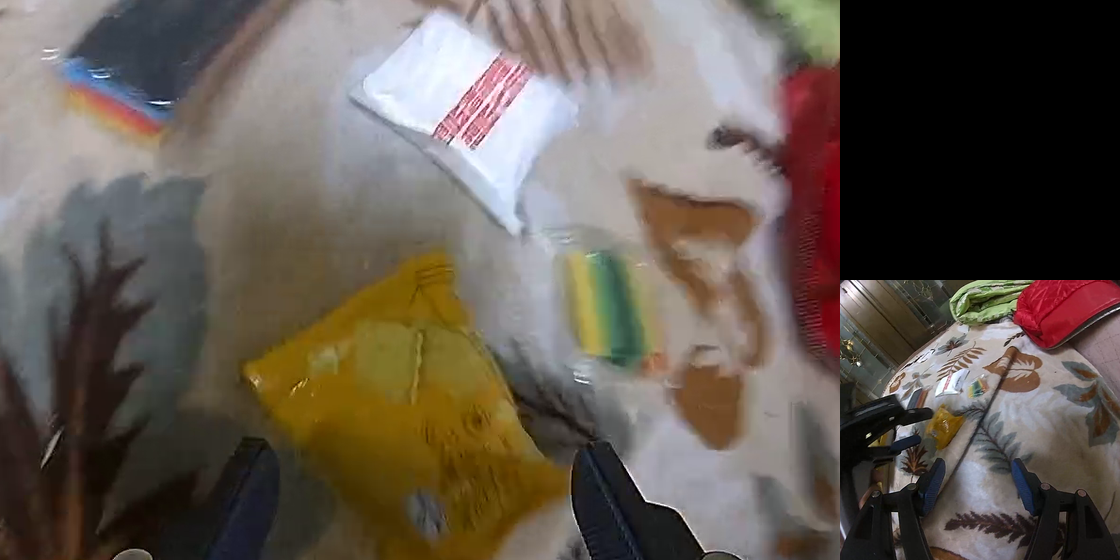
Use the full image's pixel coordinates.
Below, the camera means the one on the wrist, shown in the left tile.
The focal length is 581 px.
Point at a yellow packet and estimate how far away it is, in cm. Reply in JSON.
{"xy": [407, 417], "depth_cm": 13.6}
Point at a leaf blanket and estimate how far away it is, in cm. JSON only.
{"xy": [54, 281], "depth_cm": 12.0}
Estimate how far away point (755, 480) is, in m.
0.24
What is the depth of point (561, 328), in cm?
19.5
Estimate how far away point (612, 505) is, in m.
0.09
